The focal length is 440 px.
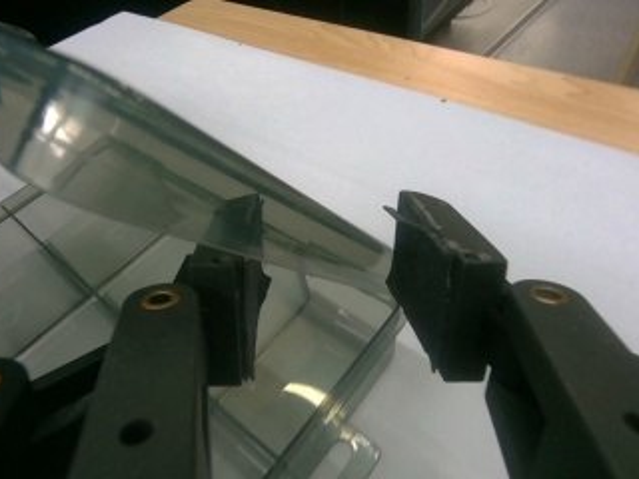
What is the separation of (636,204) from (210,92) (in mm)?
286

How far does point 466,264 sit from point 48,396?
2.62 inches

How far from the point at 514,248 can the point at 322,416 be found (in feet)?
0.42

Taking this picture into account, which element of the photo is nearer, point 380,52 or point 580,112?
point 580,112

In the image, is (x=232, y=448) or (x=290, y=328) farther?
(x=290, y=328)

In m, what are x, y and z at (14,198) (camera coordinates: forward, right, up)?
(0.214, -0.157, 0.021)

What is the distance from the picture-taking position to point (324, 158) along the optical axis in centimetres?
26.7

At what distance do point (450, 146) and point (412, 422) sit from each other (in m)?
0.16

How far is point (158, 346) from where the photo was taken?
60 mm

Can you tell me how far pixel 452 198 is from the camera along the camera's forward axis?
9.17 inches

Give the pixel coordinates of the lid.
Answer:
(74,128)

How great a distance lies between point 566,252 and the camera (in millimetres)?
203

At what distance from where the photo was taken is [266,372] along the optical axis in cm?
18.0

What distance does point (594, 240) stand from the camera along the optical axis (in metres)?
0.21

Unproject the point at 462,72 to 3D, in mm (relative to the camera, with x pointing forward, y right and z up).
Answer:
(353, 114, 134)

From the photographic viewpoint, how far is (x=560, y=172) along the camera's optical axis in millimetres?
237

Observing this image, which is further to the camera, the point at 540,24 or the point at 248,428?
the point at 540,24

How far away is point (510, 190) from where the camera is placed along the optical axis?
0.763 ft
